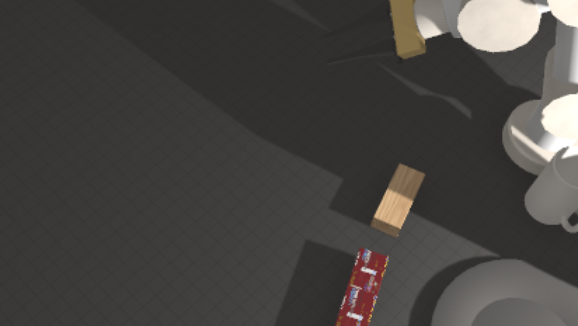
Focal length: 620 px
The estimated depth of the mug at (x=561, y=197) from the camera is 907 mm.
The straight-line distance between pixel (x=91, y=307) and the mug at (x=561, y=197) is 692 mm.
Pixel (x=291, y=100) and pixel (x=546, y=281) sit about 497 mm from each other.
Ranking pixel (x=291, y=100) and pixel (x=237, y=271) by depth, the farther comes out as pixel (x=291, y=100).
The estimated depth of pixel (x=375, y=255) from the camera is 891 mm.
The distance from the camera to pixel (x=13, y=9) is 1169 mm.
